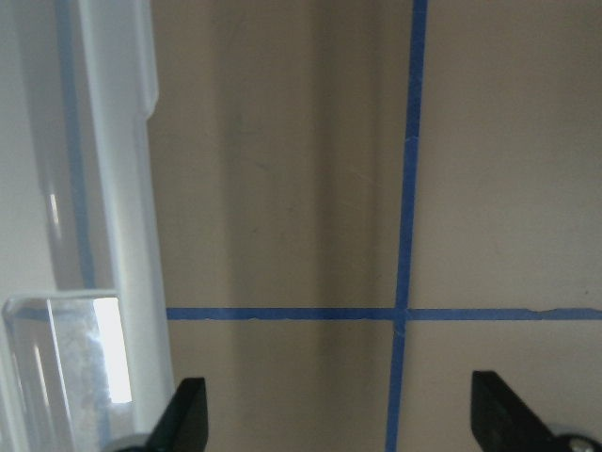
what's the gap in depth from the surface at (x=52, y=93) to the surface at (x=460, y=280)
Answer in meters. Answer: Something like 0.045 m.
How far back from the lens is the surface at (x=548, y=59)? Answer in meters. Answer: Its depth is about 0.306 m.
From the camera, how far is the surface at (x=533, y=137)? Answer in meters. Answer: Roughly 0.318 m.
Depth of the surface at (x=380, y=117) from the viewer? Answer in meters. Answer: 0.310 m from the camera.
What's the distance to the surface at (x=195, y=14) from the camera position? Answer in meters. Answer: Depth: 0.289 m.
